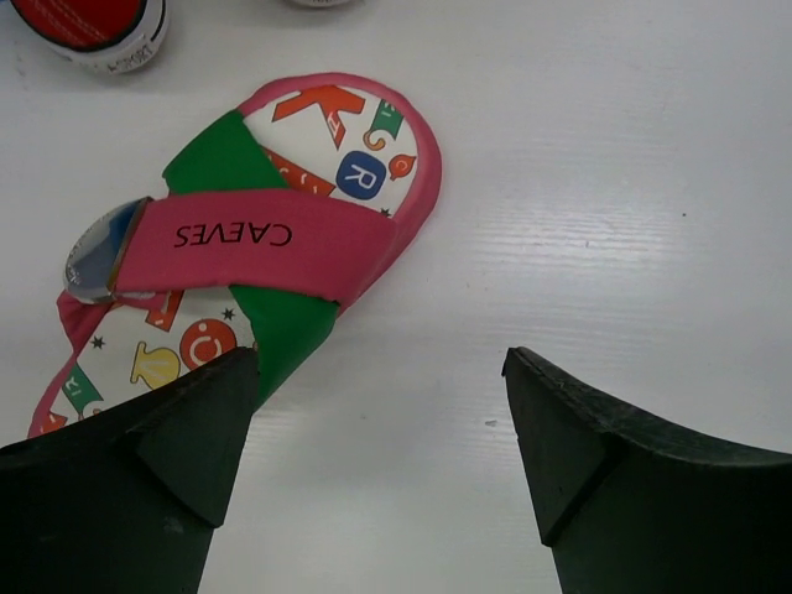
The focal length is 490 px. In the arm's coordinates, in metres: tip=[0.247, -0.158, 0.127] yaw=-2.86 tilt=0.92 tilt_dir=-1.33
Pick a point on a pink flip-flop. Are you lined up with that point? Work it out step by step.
Pink flip-flop: pixel (266, 228)
Going straight down, the gripper lands at: (377, 340)
Gap right in the image ~ -0.043 m
Gap up in the image ~ 0.046 m
Image right, in the arm's axes = (cos(yaw), sin(yaw)) = (cos(-2.86), sin(-2.86)) = (-0.961, -0.278)
Image up, in the arm's axes = (-sin(yaw), cos(yaw)) = (0.278, -0.961)
Move = gap right * image right + gap up * image up = -0.043 * (-0.961, -0.278) + 0.046 * (0.278, -0.961) = (0.054, -0.032) m
Target = tip + move = (0.247, -0.158) + (0.054, -0.032) = (0.301, -0.190) m
Length of the move = sqrt(0.054**2 + (-0.032)**2) = 0.063 m
Lined up (within 0.02 m)? 0.063 >= 0.02, so no
